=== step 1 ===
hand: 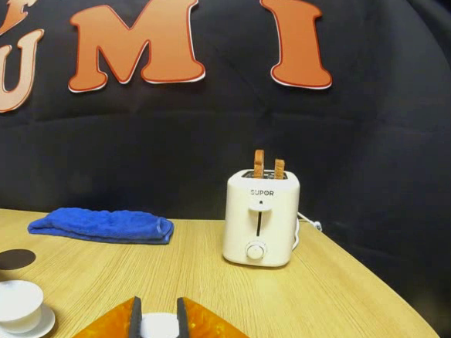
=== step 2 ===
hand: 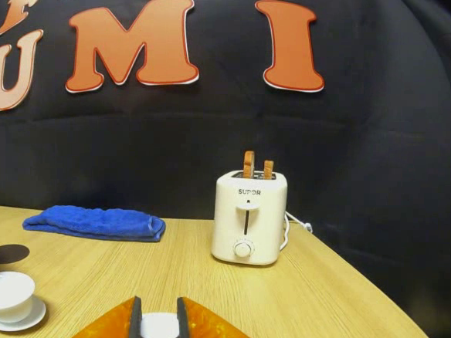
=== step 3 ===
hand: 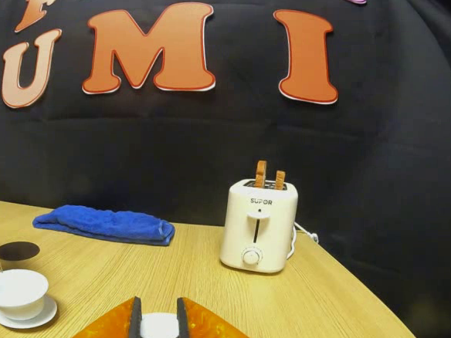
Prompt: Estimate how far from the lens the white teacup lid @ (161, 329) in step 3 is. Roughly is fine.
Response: Depth: 10 centimetres.

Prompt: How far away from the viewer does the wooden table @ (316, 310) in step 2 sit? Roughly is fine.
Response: 26 centimetres from the camera.

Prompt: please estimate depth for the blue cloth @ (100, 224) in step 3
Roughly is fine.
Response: The blue cloth @ (100, 224) in step 3 sits about 51 centimetres away.

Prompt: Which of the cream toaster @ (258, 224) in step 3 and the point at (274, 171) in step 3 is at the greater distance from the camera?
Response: Looks like the point at (274, 171) in step 3.

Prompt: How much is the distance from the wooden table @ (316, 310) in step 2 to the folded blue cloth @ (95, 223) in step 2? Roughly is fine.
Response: Looks like 50 centimetres.

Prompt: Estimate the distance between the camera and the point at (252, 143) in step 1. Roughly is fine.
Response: Somewhere near 57 centimetres.

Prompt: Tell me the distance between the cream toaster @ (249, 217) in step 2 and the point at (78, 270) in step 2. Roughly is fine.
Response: ~30 centimetres

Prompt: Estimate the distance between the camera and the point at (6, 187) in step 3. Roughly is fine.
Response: The point at (6, 187) in step 3 sits about 62 centimetres away.

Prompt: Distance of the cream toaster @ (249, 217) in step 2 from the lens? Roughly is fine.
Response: I'd say 38 centimetres.

